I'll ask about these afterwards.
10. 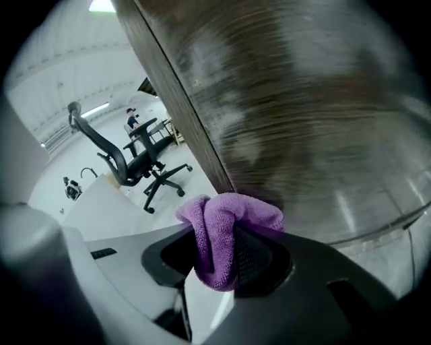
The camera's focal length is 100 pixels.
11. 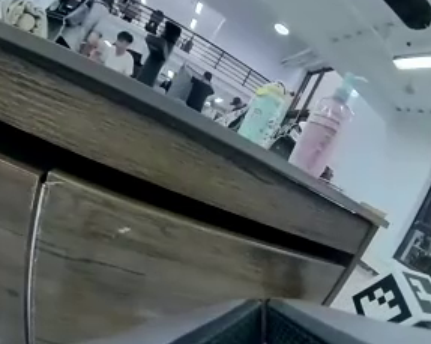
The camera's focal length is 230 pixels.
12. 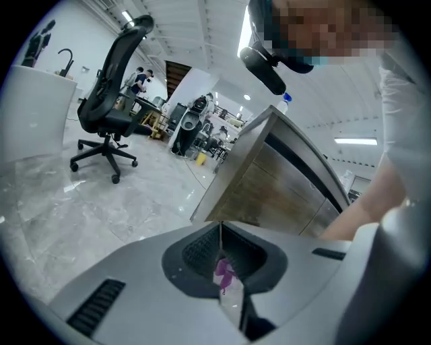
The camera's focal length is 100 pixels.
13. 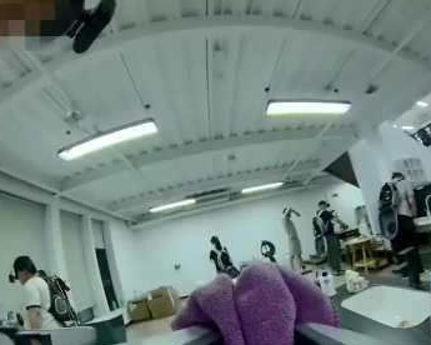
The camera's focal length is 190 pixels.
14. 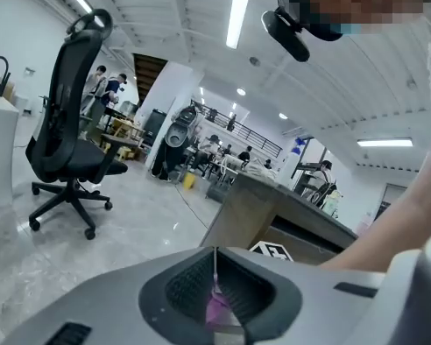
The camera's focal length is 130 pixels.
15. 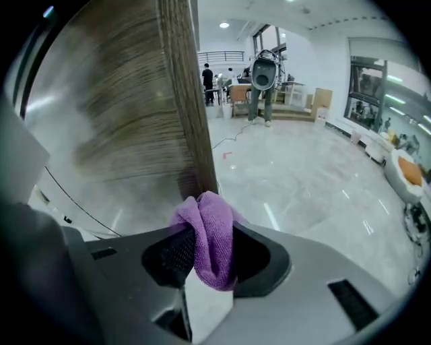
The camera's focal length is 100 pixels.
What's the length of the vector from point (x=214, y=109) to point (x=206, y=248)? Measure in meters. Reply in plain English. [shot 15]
Straight line: 2.813 meters.
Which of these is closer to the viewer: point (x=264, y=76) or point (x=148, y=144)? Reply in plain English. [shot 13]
Point (x=264, y=76) is nearer.
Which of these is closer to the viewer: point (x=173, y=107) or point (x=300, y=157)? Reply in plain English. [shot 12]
point (x=300, y=157)
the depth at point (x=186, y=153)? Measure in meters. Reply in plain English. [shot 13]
3.142 meters, roughly.
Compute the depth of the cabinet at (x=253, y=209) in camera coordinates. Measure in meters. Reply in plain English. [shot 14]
I'd say 0.368 meters.
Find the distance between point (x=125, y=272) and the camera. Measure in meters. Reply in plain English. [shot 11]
Roughly 0.201 meters from the viewpoint.
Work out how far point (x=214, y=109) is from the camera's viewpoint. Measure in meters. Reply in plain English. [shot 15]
The depth is 2.346 meters.
